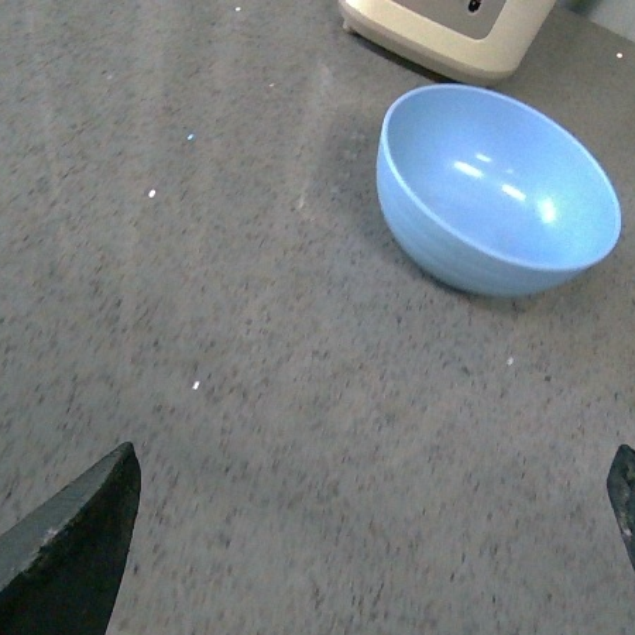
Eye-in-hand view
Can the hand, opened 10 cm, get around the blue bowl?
no

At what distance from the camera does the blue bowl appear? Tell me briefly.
Around 35.2 cm.

